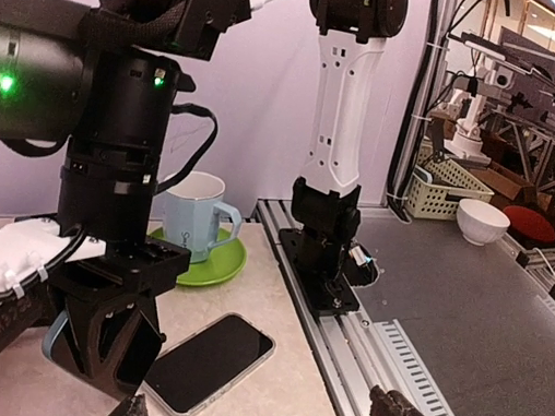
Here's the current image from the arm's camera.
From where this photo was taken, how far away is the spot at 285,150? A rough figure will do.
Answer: 71 cm
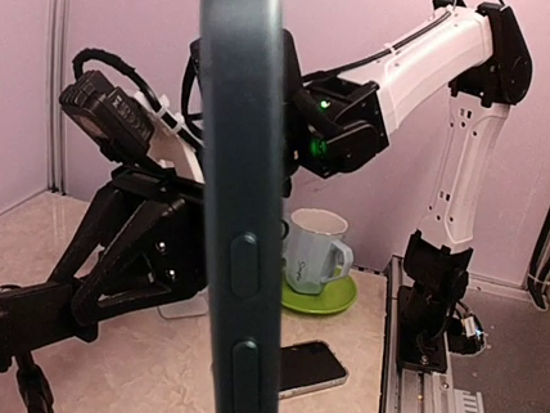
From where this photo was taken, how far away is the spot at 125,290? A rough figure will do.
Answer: 25 cm
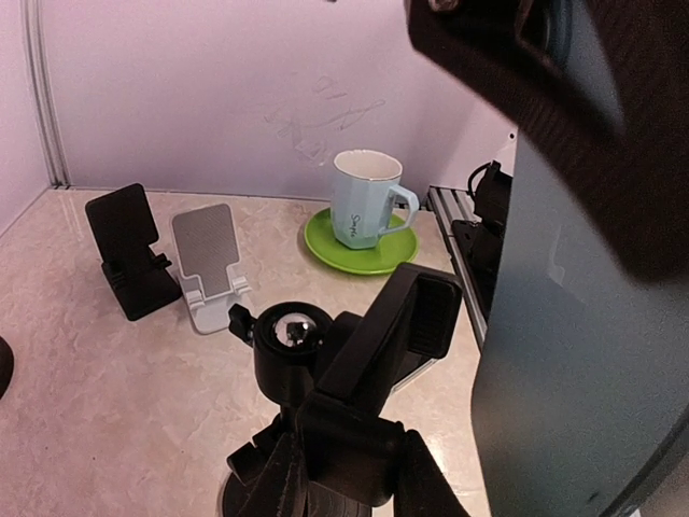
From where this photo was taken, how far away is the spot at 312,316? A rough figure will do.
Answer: 15 cm
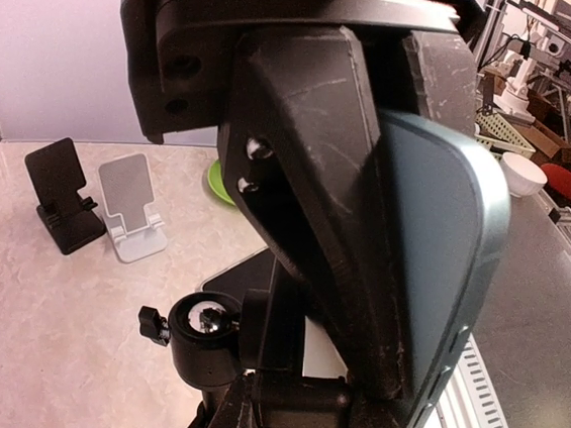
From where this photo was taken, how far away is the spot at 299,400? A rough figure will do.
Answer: 7 cm
